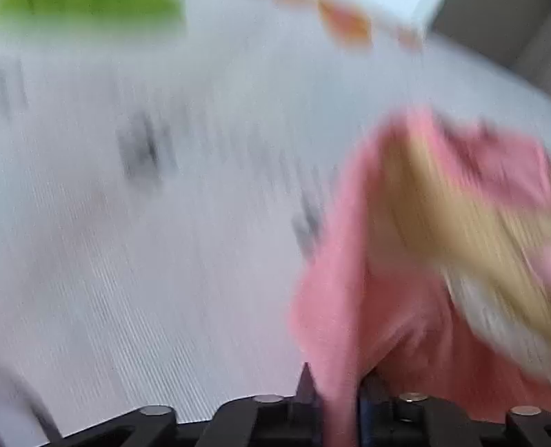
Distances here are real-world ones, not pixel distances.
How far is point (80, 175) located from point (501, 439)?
20.7 centimetres

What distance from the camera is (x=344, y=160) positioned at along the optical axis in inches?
11.63

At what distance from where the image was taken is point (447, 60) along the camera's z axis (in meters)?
0.424

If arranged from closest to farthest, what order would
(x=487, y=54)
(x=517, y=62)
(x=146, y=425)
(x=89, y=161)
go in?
(x=146, y=425) < (x=89, y=161) < (x=487, y=54) < (x=517, y=62)

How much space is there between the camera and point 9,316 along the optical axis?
0.176 m

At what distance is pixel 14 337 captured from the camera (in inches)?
6.75

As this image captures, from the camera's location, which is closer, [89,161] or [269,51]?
[89,161]

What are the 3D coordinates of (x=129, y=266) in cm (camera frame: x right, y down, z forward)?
(-6.1, 1.7, 20.8)

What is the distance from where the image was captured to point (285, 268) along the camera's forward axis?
0.764ft

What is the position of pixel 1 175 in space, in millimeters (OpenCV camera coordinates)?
(-128, -23, 215)

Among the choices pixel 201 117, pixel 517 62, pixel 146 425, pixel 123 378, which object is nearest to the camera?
pixel 146 425

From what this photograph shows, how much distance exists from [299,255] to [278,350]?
0.053 meters

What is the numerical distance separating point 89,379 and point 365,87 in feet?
0.894

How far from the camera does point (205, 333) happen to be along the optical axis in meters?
0.199

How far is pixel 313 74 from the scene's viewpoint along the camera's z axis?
34.6 centimetres

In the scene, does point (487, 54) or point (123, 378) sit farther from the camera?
point (487, 54)

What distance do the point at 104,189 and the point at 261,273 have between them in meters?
0.082

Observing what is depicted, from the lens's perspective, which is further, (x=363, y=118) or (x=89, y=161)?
(x=363, y=118)

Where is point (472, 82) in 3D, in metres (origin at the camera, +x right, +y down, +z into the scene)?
(0.168, -0.125, 0.415)

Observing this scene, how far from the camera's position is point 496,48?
1001 mm

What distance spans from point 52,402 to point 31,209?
88 mm

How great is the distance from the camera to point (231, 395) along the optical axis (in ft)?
0.606

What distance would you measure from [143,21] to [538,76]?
1108 mm
